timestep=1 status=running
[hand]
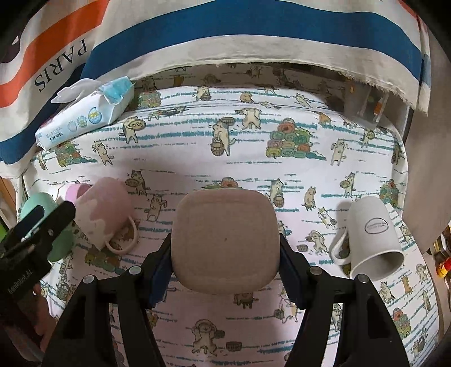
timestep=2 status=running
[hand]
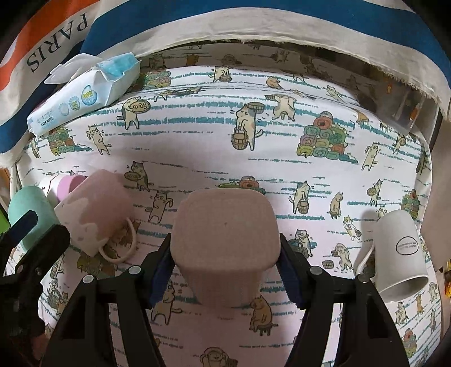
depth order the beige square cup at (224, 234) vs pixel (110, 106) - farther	pixel (110, 106)
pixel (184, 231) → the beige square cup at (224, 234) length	23 mm
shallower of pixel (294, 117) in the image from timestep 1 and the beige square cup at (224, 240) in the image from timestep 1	the beige square cup at (224, 240) in the image from timestep 1
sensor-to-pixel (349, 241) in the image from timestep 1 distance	200 mm
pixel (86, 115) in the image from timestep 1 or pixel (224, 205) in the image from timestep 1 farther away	pixel (86, 115) in the image from timestep 1
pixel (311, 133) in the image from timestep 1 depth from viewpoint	226 mm
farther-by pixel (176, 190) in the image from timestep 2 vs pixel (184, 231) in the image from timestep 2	143 mm
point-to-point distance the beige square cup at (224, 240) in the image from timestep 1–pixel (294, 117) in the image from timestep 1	200 mm
